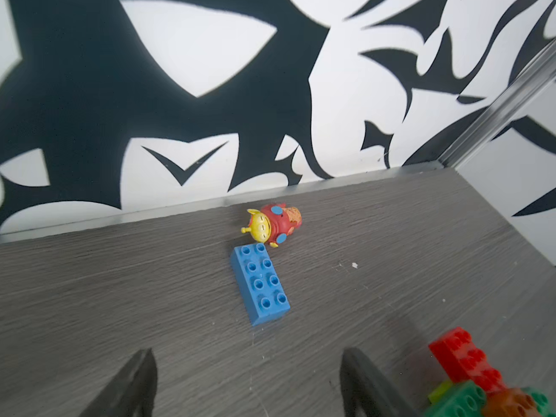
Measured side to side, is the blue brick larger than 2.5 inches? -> No
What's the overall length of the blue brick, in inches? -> 2.6
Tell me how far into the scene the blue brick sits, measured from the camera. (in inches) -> 9.8
